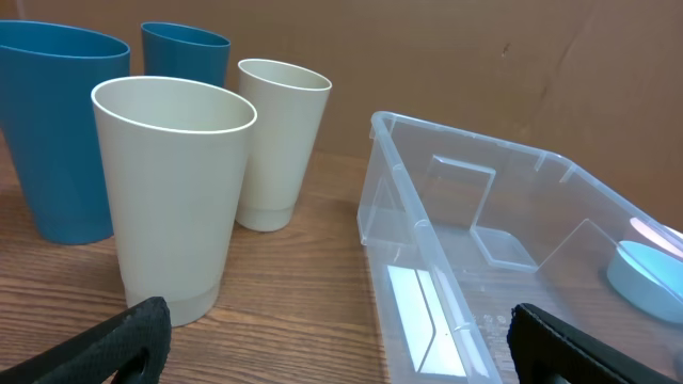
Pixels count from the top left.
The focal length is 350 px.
Relative to my fingers, the blue cup at (60, 59) is on my left.
Along the gripper's pointing direction, the blue cup at (60, 59) lies ahead of the fingertips by 17 cm.
Relative to where the jaws point in the wrist view, the blue cup at (60, 59) is 5 cm up.
